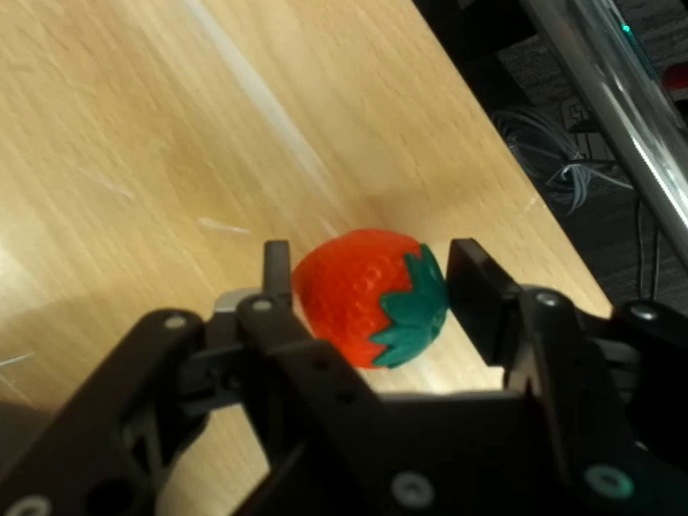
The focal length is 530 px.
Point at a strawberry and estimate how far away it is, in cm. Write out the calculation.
Position in the image: (350, 290)
Edge pixels: (348, 234), (402, 364)
Apparent size = √((402 - 348)² + (364 - 234)²) = 141 px
Actual size ≈ 4.1 cm
Depth = focal length · actual size / apparent size = 530 · 4.1 / 141 = 15.4 cm
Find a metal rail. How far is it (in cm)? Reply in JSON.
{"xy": [643, 144], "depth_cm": 22.7}
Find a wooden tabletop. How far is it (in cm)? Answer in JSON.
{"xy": [49, 180], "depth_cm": 18.4}
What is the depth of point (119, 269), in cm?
18.5
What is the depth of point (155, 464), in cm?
9.8
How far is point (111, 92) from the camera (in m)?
0.18
